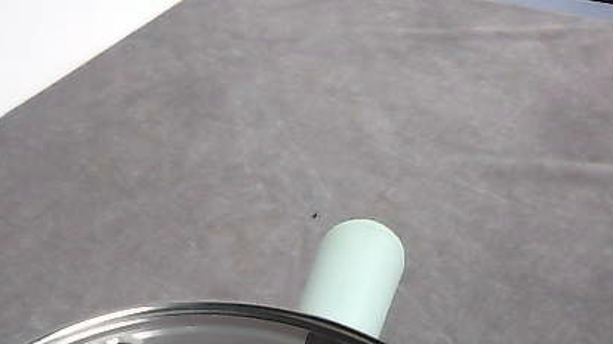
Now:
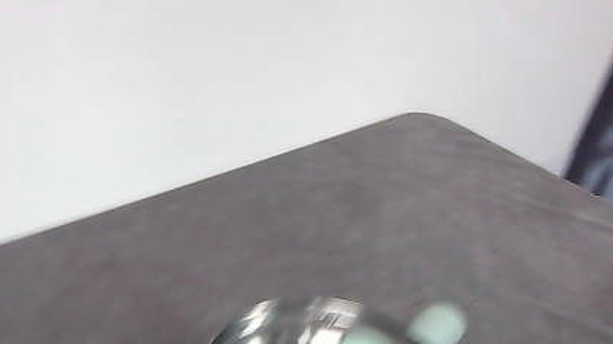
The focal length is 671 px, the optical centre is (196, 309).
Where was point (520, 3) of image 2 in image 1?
out of view
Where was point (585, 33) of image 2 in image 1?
out of view
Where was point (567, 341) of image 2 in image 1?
[531, 201]
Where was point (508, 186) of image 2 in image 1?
[380, 20]
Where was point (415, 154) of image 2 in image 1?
[252, 17]
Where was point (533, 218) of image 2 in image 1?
[426, 51]
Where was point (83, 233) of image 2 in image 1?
out of view
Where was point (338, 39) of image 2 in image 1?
out of view
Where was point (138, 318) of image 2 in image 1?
out of view
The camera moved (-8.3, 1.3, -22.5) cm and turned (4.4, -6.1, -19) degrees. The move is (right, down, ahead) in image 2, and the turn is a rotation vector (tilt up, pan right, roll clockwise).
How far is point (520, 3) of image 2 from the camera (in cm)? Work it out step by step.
In image 1: out of view, so can't triangulate
Depth ≈ 100.0 cm
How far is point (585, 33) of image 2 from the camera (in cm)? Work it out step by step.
In image 1: out of view, so can't triangulate
Depth ≈ 118.7 cm
